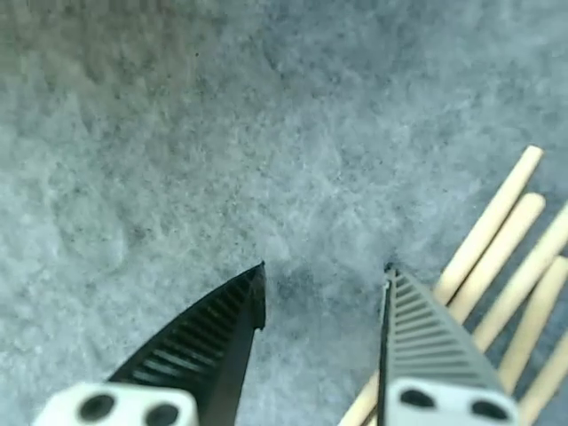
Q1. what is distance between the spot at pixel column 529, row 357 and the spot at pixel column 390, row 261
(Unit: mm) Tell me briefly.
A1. That's roughly 54 mm.

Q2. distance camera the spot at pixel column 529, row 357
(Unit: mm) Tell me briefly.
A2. I'd estimate 126 mm.

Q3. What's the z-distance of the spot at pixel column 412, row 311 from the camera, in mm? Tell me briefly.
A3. I'd estimate 102 mm.

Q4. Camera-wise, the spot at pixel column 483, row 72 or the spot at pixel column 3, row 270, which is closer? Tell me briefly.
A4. The spot at pixel column 483, row 72 sits closer.

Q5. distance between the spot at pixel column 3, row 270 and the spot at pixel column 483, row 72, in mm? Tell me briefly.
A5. Best guess: 161 mm.

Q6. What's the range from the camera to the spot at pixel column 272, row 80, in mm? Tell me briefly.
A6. Estimated at 111 mm.

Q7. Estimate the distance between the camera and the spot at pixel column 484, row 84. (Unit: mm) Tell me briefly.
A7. Roughly 106 mm from the viewpoint.

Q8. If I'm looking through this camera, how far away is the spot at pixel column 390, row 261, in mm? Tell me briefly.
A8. That's 122 mm.

